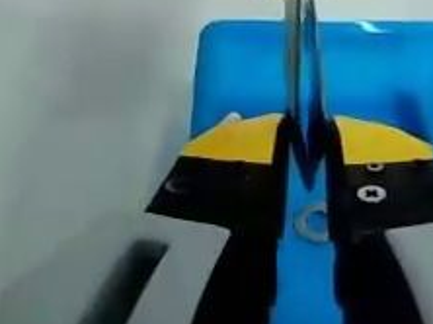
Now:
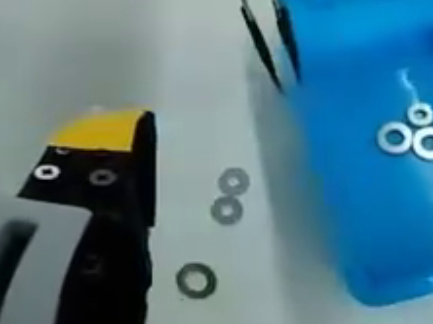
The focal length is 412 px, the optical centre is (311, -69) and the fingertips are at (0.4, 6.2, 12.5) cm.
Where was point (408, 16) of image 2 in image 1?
[374, 70]
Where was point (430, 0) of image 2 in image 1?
[406, 58]
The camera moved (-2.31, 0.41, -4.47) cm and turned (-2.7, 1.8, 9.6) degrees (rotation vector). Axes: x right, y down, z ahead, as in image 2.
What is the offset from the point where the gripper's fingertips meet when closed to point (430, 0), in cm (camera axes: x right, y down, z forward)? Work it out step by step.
In image 1: (406, 58)
Lens distortion: small
Corrected for the turn = (406, 58) rotated by (2.7, -1.8, -9.6) degrees = (409, 20)
Shift in x = 409 - 430 = -21 px
Pixels from centre = 409 - 311 = 98 px
Depth = (focal length * move right - pixels from centre * move ahead) / shift = (412 * (-2.31) - 98 * (-4.47)) / (-21) = (-951.72 - (-438.06)) / (-21) = -513.66 / (-21) = 24.5 cm
Right of the camera: about 7.3 cm
Down from the camera: about 4.3 cm
Offset = (right, down, depth) - fingertips = (7.3, 4.3, 24.5) - (0.4, 6.2, 12.5) = (6.9, -1.9, 12.0) cm
Between the fingers? no
